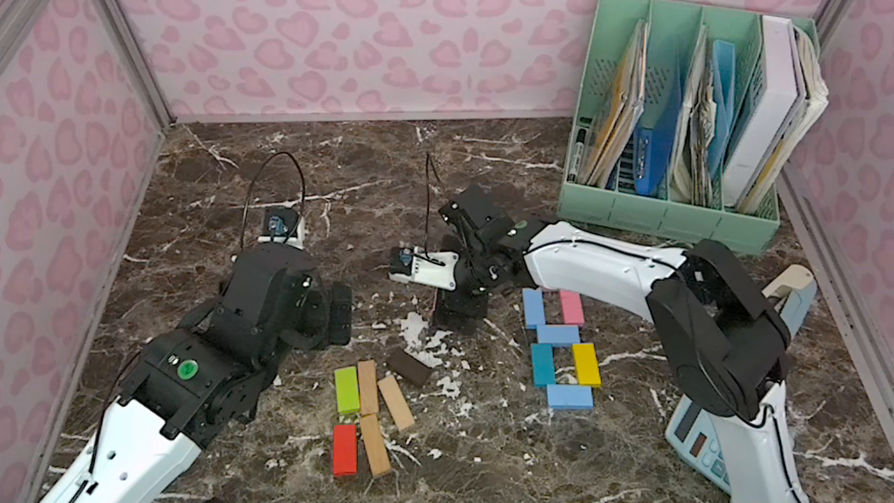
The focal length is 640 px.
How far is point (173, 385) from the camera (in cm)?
48.4
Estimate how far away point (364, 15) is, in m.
1.113
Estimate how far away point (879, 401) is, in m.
0.905
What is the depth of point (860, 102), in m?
1.049
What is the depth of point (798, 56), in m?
0.940
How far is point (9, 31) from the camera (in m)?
0.790
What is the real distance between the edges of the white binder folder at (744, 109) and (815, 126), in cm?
9.8
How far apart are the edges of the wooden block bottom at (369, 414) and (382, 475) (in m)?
0.077
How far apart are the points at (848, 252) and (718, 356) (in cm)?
71.7
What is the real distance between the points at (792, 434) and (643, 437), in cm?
19.8
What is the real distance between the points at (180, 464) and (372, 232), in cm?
61.6
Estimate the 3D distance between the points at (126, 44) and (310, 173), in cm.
38.2
